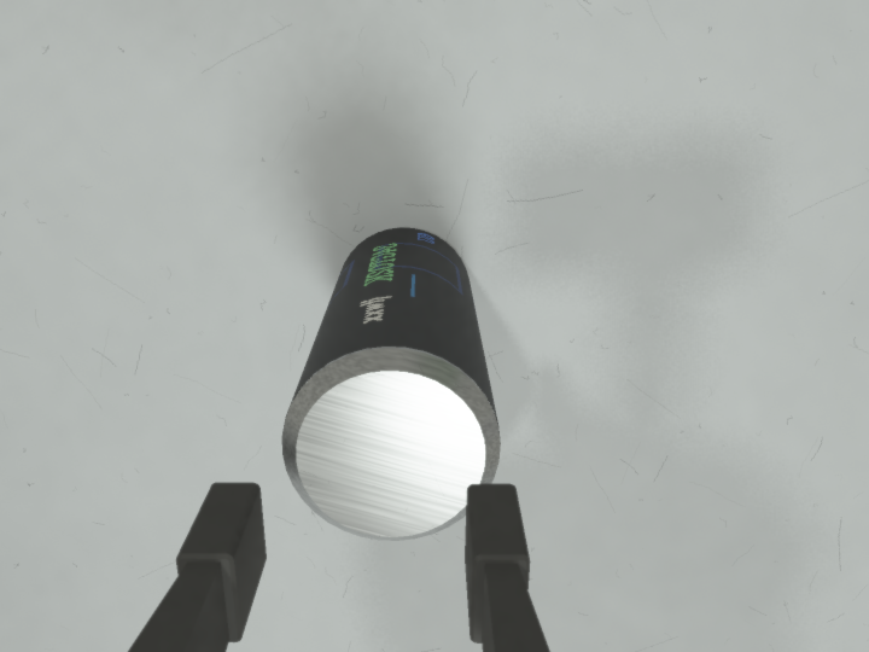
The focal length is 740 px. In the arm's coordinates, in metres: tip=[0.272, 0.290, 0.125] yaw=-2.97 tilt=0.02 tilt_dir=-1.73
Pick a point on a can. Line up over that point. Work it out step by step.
Can: at (394, 394)
Where the gripper would land: (381, 389)
Error right in the image ≈ 0.003 m
Error up in the image ≈ -0.001 m
Image right, in the arm's axes = (cos(yaw), sin(yaw)) = (cos(-2.97), sin(-2.97)) = (-0.985, -0.171)
Image up, in the arm's axes = (-sin(yaw), cos(yaw)) = (0.171, -0.985)
Move = error right · image right + error up · image up = 0.003 · (-0.985, -0.171) + (-0.001) · (0.171, -0.985) = (-0.003, 0.000) m
New position = tip + move = (0.272, 0.290) + (-0.003, 0.000) = (0.269, 0.290) m
Distance to move = √((-0.003)² + 0.000²) = 0.003 m
Already lined up (within 0.02 m)? 0.003 < 0.02, so yes
